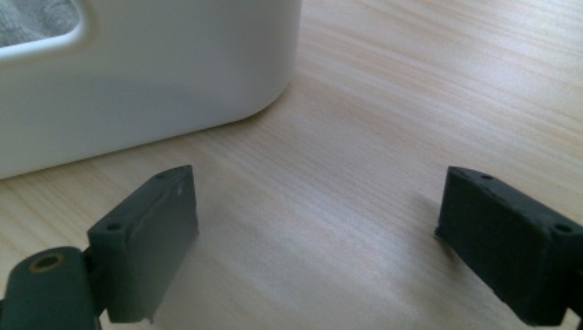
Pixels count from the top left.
Input: which of the point at 91,65 and the point at 400,288 does the camera see from farther away
Output: point at 400,288
Input: How far is the point at 112,114 from me, looking through this camera in centimeters? Number only.
Output: 9.2
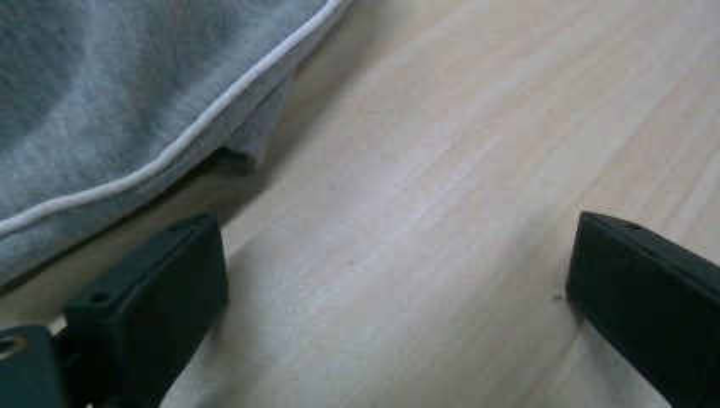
Input: which of the point at 135,276 and the point at 279,301 does the camera see from farther away
Output: point at 279,301
Input: How far is the point at 544,177 from me, looking through this camera in centimeters? Number only.
Output: 11.8
